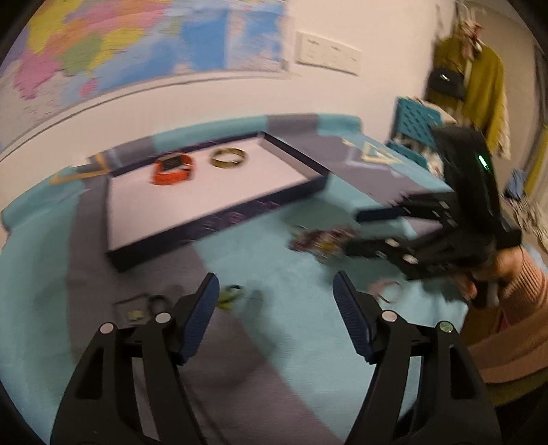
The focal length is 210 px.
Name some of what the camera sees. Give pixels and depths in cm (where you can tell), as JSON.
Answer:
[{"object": "small green ring", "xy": [229, 294]}, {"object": "pale pink bangle", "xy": [389, 291]}, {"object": "teal chair", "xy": [414, 127], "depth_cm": 69.6}]

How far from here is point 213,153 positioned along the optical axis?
348mm

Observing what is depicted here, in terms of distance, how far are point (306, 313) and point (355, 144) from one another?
1.489ft

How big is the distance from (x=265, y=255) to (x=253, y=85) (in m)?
0.384

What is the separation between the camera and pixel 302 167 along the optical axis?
1.083 feet

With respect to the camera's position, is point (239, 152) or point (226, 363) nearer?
point (226, 363)

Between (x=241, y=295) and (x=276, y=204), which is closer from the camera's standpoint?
(x=241, y=295)

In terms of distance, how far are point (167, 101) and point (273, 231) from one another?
325mm

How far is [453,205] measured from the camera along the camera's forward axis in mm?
154

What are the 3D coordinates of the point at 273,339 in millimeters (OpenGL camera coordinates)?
(-1, -91, -144)

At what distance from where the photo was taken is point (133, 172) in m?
0.277

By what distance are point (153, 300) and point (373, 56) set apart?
0.839 metres

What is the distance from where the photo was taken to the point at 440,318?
152 mm

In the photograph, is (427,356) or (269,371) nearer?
(427,356)

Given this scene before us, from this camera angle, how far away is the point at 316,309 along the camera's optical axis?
0.167 m

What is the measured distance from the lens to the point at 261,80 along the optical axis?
1.294ft

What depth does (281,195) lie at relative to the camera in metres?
0.250

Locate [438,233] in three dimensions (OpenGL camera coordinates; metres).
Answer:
(0.131, -0.010, -0.133)
